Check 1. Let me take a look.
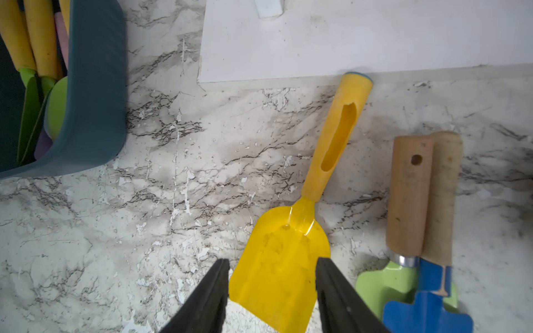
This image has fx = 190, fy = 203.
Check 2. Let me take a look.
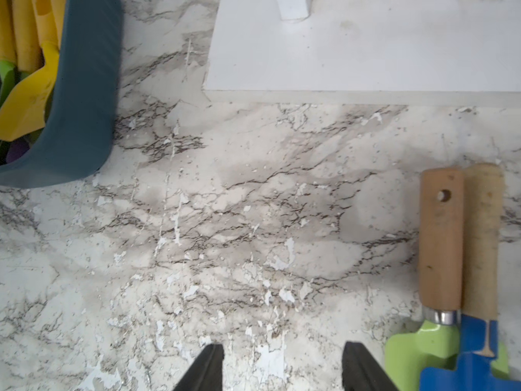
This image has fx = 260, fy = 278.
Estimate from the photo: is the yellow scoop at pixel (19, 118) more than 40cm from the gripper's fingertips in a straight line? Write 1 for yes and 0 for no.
0
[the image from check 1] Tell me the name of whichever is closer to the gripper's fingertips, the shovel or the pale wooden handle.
shovel
